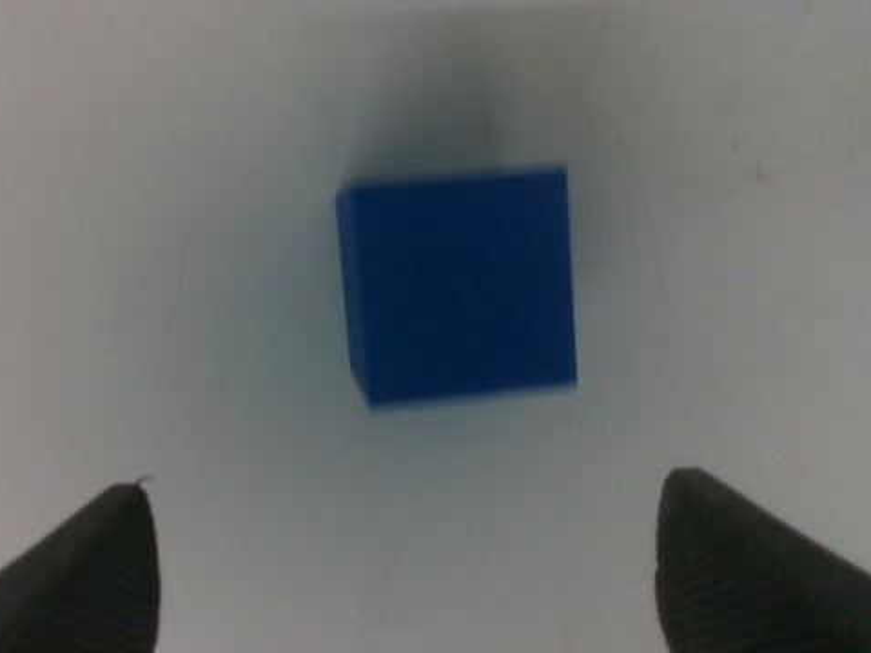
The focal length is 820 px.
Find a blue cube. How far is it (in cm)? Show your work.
Location: (461, 285)
Endpoints: (450, 176), (467, 397)
Apparent size = √((467 − 450)² + (397 − 176)²) = 222 px
Real size ≈ 5.0 cm
Distance = focal length × real size / apparent size = 820 × 5.0 / 222 = 18.5 cm
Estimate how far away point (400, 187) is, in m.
0.181
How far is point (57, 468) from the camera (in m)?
0.232
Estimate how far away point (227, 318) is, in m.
0.232
